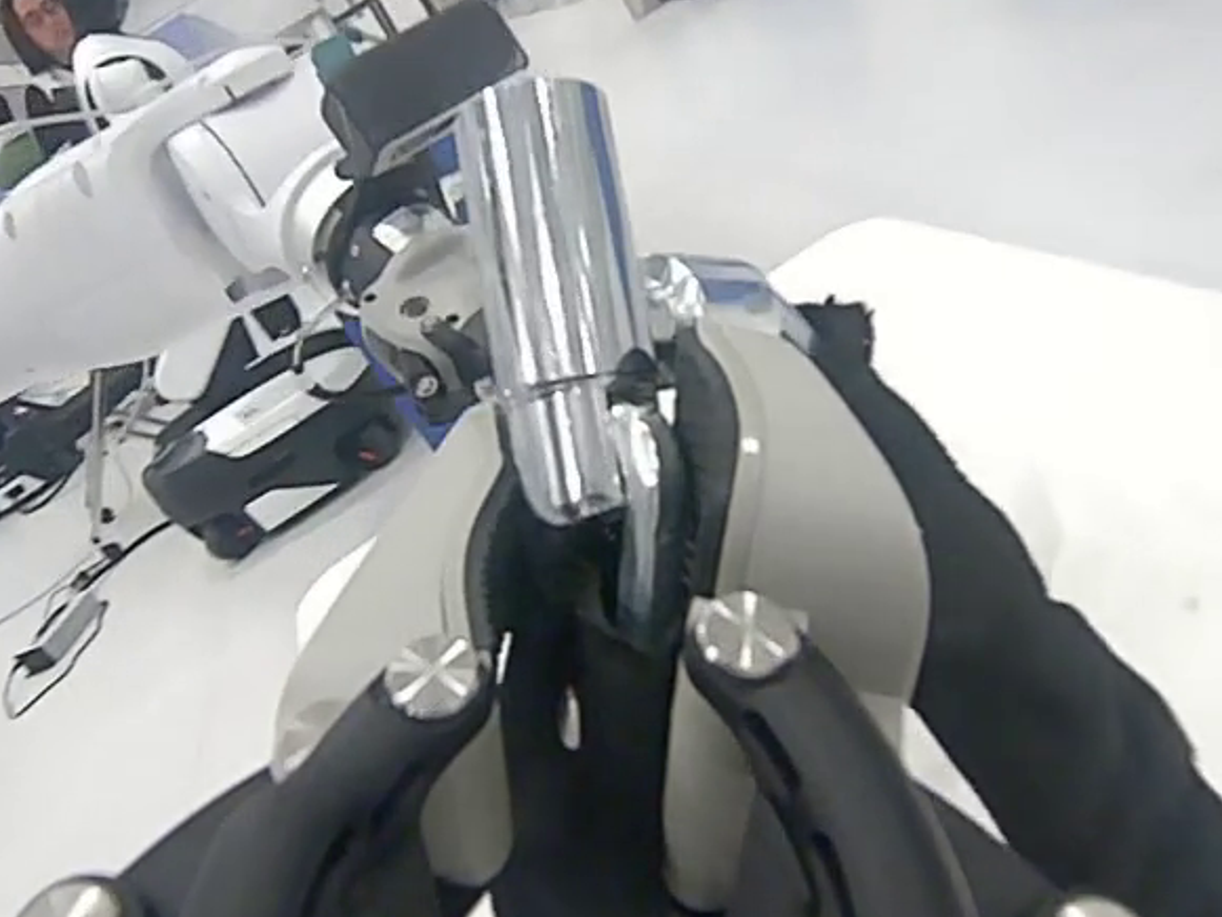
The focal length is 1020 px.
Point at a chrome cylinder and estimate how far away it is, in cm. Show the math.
Position in the image: (535, 144)
Edges: (485, 308), (639, 284)
Size in the image = √((639 - 485)² + (308 - 284)²) = 156 px
Real size ≈ 1.7 cm
Distance from the camera = focal length · real size / size in the image = 1020 · 1.7 / 156 = 11.1 cm
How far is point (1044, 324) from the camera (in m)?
0.62
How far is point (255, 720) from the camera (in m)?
2.21
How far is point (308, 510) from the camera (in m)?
3.03
